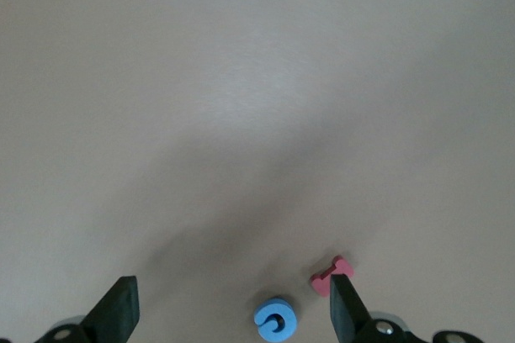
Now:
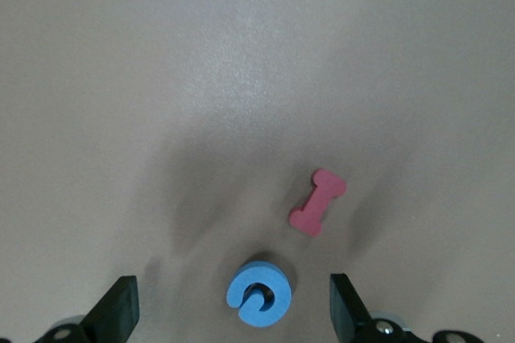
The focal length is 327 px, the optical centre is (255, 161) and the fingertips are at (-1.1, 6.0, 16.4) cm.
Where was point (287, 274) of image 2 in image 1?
[296, 311]
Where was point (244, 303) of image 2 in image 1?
[264, 324]
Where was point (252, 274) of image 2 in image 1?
[275, 307]
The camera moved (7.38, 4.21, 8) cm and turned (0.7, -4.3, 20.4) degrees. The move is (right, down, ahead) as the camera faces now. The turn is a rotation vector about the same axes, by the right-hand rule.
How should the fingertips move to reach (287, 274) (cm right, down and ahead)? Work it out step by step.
Match in image 1: (296, 311)
Lens distortion: small
Without the rotation = (296, 311) rotated by (-0.7, 4.3, -20.4) degrees = (373, 290)
Parallax in x = 373 - 287 = 86 px
Pixels from centre = 373 - 255 = 118 px
Depth = (focal length * move right - pixels from centre * move ahead) / parallax = (327 * 7.38 - 118 * 8) / 86 = (2413.26 - 944) / 86 = 1469.26 / 86 = 17.1 cm
Right of the camera = (x - centre x) * depth / focal length = (287 - 255) * 17.1 / 327 = 1.7 cm
Down from the camera = (y - centre y) * depth / focal length = (274 - 161) * 17.1 / 327 = 5.9 cm
From the fingertips = (right, down, depth) - fingertips = (1.7, 5.9, 17.1) - (-1.1, 6.0, 16.4) = (2.8, -0.1, 0.7) cm
If I closed now, would that point be between the fingertips? maybe
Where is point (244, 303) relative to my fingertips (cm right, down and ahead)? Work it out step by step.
Match in image 1: (264, 324)
Lens distortion: small
Without the rotation = (264, 324) rotated by (-0.7, 4.3, -20.4) degrees = (346, 313)
Parallax in x = 346 - 244 = 102 px
Pixels from centre = 346 - 255 = 91 px
Depth = (focal length * move right - pixels from centre * move ahead) / parallax = (327 * 7.38 - 91 * 8) / 102 = (2413.26 - 728) / 102 = 1685.26 / 102 = 16.5 cm
Right of the camera = (x - centre x) * depth / focal length = (244 - 255) * 16.5 / 327 = -0.6 cm
Down from the camera = (y - centre y) * depth / focal length = (303 - 161) * 16.5 / 327 = 7.2 cm
From the fingertips = (right, down, depth) - fingertips = (-0.6, 7.2, 16.5) - (-1.1, 6.0, 16.4) = (0.5, 1.2, 0.1) cm
If I closed now, would that point be between the fingertips? maybe
